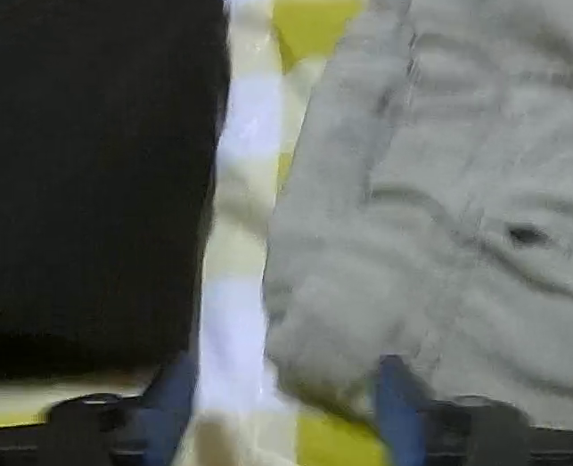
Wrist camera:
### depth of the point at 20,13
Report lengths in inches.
11.0

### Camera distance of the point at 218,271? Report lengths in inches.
8.9

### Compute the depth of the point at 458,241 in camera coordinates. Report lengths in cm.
19.1

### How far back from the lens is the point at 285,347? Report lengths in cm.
18.0

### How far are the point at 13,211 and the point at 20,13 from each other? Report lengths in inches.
4.8

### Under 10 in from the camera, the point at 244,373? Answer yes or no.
Yes

